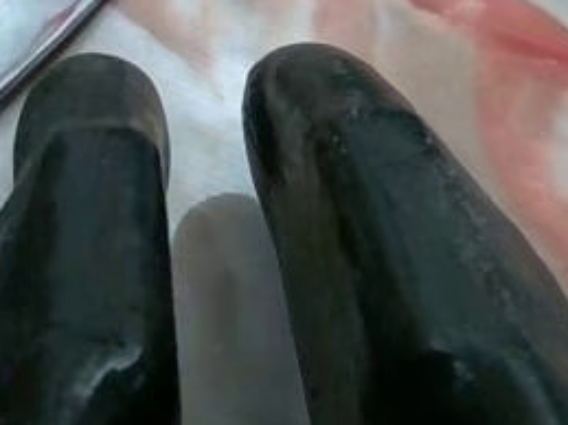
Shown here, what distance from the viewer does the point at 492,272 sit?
0.222 ft

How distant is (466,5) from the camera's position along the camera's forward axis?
0.152 meters

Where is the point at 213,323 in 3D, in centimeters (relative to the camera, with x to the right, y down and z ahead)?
(-0.9, 1.4, 11.5)

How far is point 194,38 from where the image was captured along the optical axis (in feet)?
0.425

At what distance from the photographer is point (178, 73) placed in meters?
0.125

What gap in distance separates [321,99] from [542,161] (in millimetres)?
65

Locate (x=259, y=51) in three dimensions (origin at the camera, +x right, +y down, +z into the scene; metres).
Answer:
(-0.004, -0.024, 0.132)

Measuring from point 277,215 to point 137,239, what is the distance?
0.090 feet

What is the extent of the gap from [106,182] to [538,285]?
36 mm

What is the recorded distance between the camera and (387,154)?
7.3 centimetres

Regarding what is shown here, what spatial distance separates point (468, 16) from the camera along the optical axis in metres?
0.150

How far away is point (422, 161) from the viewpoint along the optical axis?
74 mm

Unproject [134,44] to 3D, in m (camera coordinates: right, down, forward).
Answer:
(-0.021, -0.024, 0.126)

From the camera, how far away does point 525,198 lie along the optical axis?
13.4 centimetres

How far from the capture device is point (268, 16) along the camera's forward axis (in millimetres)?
137
